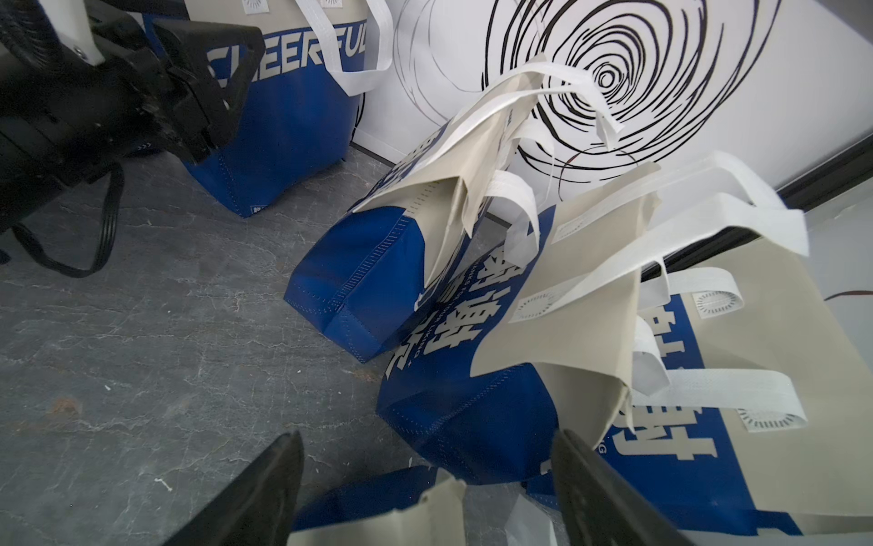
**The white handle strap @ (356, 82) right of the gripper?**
no

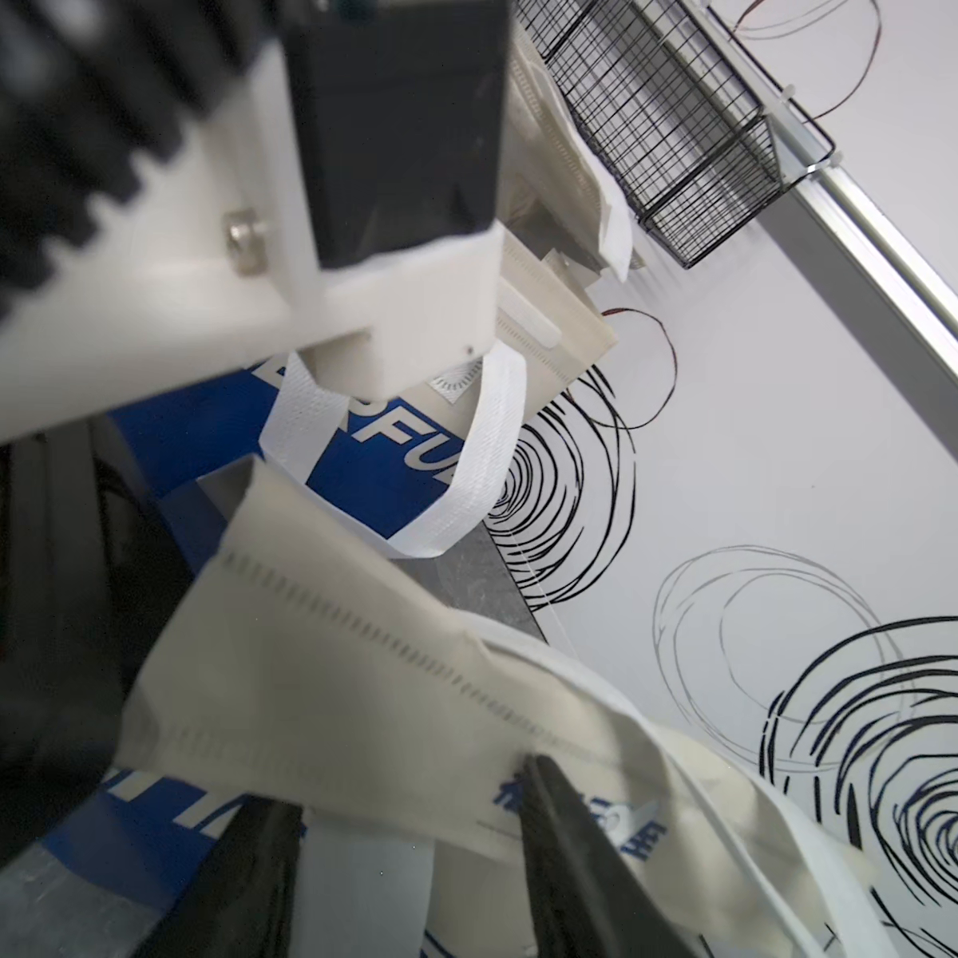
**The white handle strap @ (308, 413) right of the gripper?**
no

